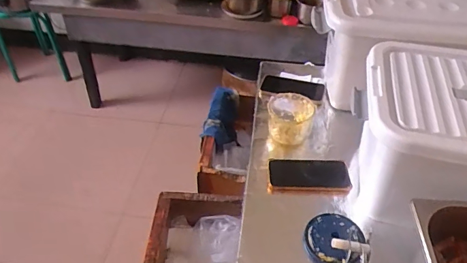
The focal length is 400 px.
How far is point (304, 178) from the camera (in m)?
0.804
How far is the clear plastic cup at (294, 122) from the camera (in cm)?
88.0
